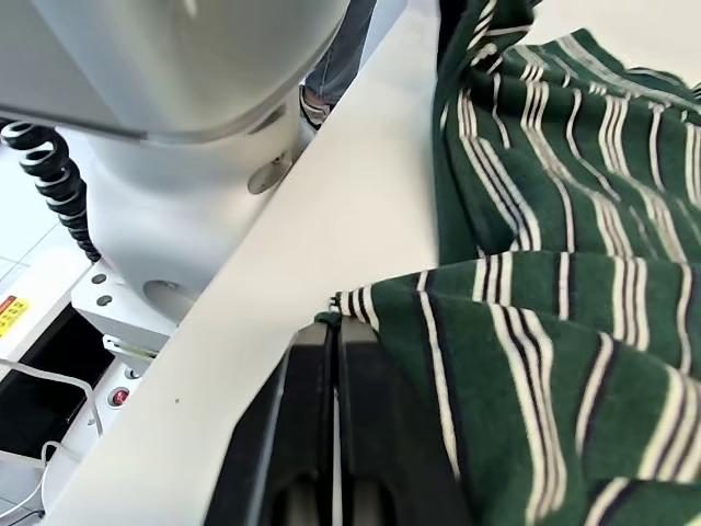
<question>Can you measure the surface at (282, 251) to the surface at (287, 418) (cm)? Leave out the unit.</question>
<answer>7.6</answer>
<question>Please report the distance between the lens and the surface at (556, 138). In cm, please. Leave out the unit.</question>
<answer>16.4</answer>
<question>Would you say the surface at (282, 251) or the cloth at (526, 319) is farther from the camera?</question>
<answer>surface at (282, 251)</answer>
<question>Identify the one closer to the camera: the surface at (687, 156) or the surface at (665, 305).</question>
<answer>surface at (665, 305)</answer>
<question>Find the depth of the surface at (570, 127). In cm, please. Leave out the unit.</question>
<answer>16.8</answer>
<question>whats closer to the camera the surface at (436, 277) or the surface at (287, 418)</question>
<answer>surface at (287, 418)</answer>
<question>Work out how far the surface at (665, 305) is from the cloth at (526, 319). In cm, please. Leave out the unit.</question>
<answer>5.3</answer>
